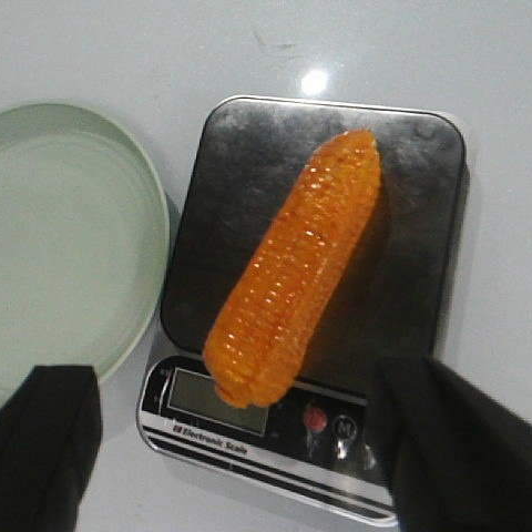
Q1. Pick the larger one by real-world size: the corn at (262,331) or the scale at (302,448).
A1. scale

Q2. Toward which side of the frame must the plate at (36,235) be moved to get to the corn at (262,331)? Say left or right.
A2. right

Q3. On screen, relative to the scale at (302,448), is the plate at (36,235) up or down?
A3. up

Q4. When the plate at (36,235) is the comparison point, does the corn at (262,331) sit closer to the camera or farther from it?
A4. closer

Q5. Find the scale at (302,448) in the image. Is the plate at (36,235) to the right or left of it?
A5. left

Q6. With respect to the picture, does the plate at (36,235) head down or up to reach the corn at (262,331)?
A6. down

